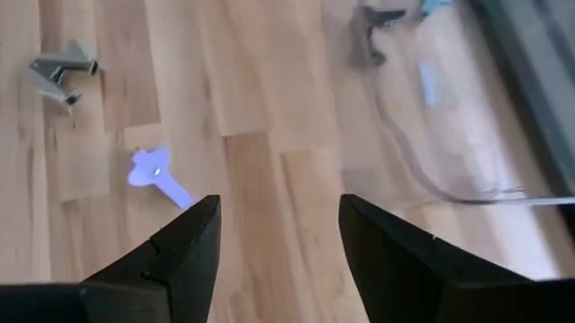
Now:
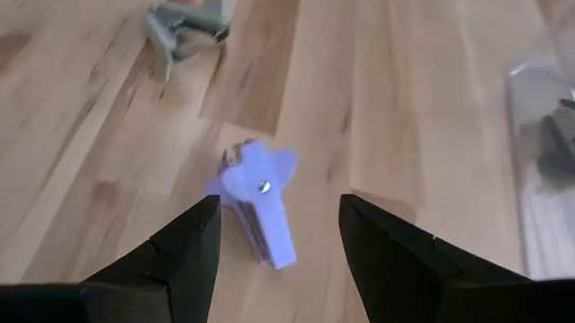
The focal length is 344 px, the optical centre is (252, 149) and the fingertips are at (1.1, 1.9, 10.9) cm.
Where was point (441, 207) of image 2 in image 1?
[287, 124]
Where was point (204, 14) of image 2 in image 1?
[73, 58]
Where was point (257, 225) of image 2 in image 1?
[162, 193]
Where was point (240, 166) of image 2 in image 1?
[136, 166]
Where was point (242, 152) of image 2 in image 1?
[134, 159]
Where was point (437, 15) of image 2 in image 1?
out of view
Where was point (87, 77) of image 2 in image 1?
[17, 134]
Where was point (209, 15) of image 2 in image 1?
[77, 58]
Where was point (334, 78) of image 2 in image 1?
[189, 55]
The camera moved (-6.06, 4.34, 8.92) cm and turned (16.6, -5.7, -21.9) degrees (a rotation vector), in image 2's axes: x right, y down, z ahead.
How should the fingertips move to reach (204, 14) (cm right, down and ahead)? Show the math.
Same point in image 1: (73, 58)
Lens distortion: small
Corrected for the turn = (73, 58) rotated by (-16.6, 5.7, 21.9) degrees = (146, 111)
Disparity in y = 111 - 14 = 97 px
Pixels from centre = 111 - 149 = -38 px
Depth = (focal length * move down - pixels from centre * move ahead) / disparity = (344 * 4.34 - (-38) * 8.92) / 97 = (1492.96 - (-338.96)) / 97 = 1831.92 / 97 = 18.9 cm
Right of the camera = (x - centre x) * depth / focal length = (204 - 252) * 18.9 / 344 = -2.6 cm
Down from the camera = (y - centre y) * depth / focal length = (14 - 149) * 18.9 / 344 = -7.4 cm
From the fingertips = (right, down, depth) - fingertips = (-2.6, -7.4, 18.9) - (1.1, 1.9, 10.9) = (-3.7, -9.3, 8.0) cm
Would closing now pinch that exact spot? no
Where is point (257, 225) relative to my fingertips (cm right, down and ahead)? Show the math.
Same point in image 1: (162, 193)
Lens distortion: small
Corrected for the turn = (162, 193) rotated by (-16.6, 5.7, 21.9) degrees = (163, 263)
Disparity in x = 163 - 257 = -94 px
Pixels from centre = 163 - 252 = -89 px
Depth = (focal length * move right - pixels from centre * move ahead) / disparity = (344 * (-6.06) - (-89) * 8.92) / (-94) = (-2084.64 - (-793.88)) / (-94) = -1290.76 / (-94) = 13.7 cm
Right of the camera = (x - centre x) * depth / focal length = (257 - 252) * 13.7 / 344 = 0.2 cm
Down from the camera = (y - centre y) * depth / focal length = (225 - 149) * 13.7 / 344 = 3.0 cm
From the fingertips = (right, down, depth) - fingertips = (0.2, 3.0, 13.7) - (1.1, 1.9, 10.9) = (-0.9, 1.1, 2.8) cm
Would closing now pinch that exact spot? no
